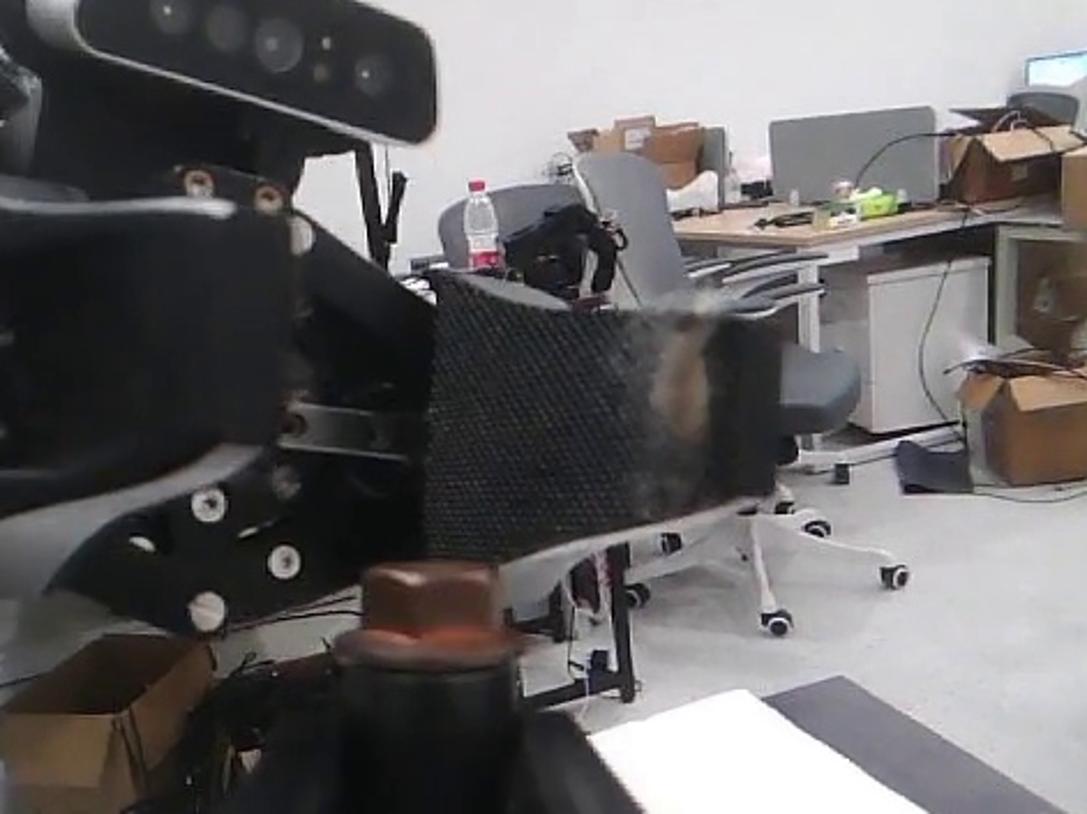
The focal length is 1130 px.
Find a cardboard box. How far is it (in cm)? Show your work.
Pixel: (1032, 423)
Endpoints: (1031, 375), (1038, 483)
Span in pixels = √((1038 − 1031)² + (483 − 375)²) = 108 px
True span ≈ 30.6 cm
Depth = focal length × true span / span in pixels = 1130 × 30.6 / 108 = 320.2 cm
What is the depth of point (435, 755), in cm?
10.6
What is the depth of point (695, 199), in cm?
416.0
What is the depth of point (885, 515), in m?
3.11
